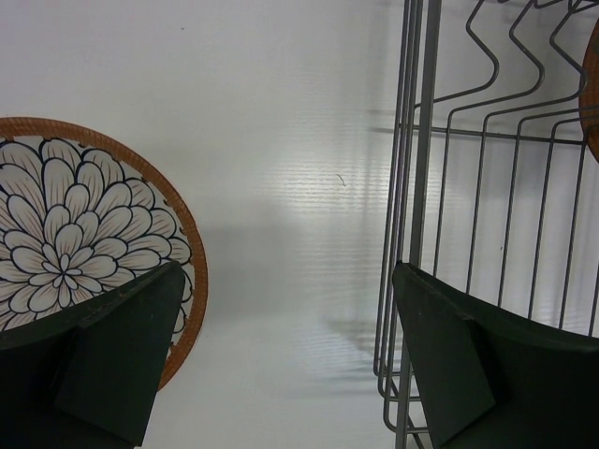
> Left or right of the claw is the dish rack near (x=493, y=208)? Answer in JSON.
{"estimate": "right"}
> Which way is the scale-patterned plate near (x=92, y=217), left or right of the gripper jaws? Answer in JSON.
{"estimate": "left"}
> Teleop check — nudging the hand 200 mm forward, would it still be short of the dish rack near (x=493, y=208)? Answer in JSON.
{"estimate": false}
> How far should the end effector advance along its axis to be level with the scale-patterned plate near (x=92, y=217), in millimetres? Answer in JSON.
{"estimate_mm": 83}
